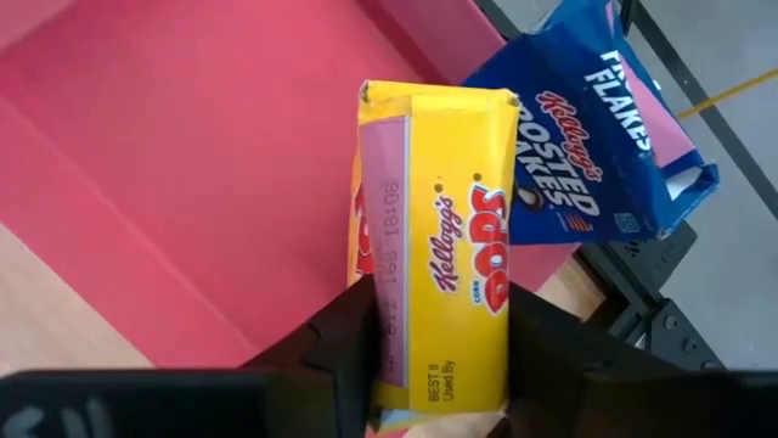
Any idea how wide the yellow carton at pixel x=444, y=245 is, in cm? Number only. 2.8
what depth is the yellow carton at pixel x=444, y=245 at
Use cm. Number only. 7.7
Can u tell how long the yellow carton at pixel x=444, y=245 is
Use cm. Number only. 6.5
